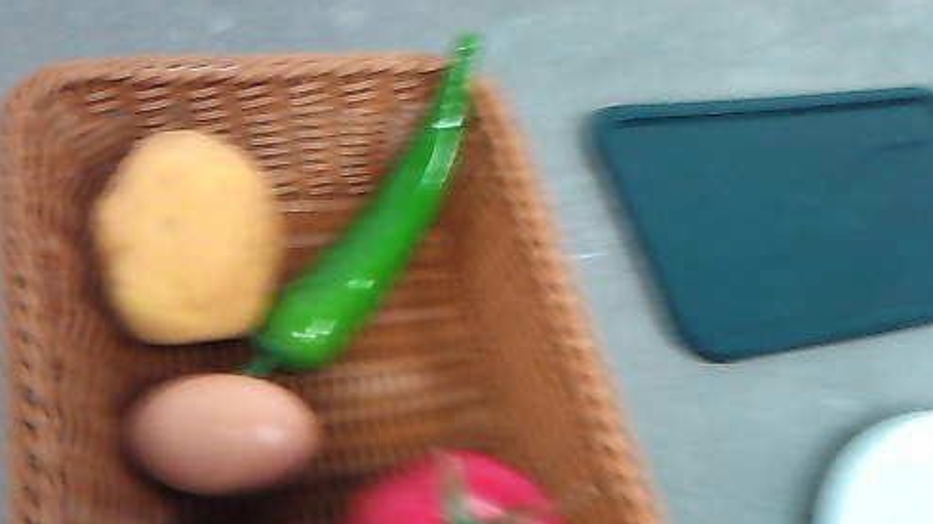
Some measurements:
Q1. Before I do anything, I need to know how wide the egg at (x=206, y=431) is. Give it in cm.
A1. 4.2 centimetres

